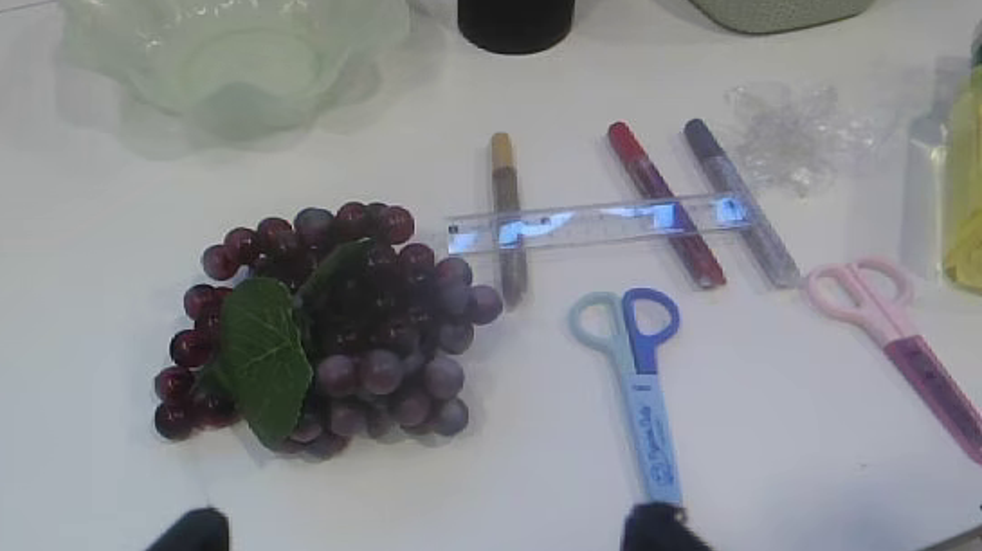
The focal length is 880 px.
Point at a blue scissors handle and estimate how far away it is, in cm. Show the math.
Pixel: (644, 344)
Endpoints: (627, 335), (679, 322)
Size in the image = √((679 - 627)² + (335 - 322)²) = 54 px
True size ≈ 2.8 cm
Depth = focal length · true size / size in the image = 880 · 2.8 / 54 = 45.6 cm
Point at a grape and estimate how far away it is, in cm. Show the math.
Pixel: (382, 371)
Endpoints: (381, 350), (381, 395)
Size in the image = 395 - 350 = 45 px
True size ≈ 1.9 cm
Depth = focal length · true size / size in the image = 880 · 1.9 / 45 = 37.2 cm
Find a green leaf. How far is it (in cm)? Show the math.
Pixel: (263, 355)
Endpoints: (243, 282), (284, 437)
Size in the image = √((284 - 243)² + (437 - 282)²) = 160 px
True size ≈ 7.1 cm
Depth = focal length · true size / size in the image = 880 · 7.1 / 160 = 39.0 cm
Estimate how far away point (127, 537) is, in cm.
38.6
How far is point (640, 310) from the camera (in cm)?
45.3
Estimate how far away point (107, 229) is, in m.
0.51
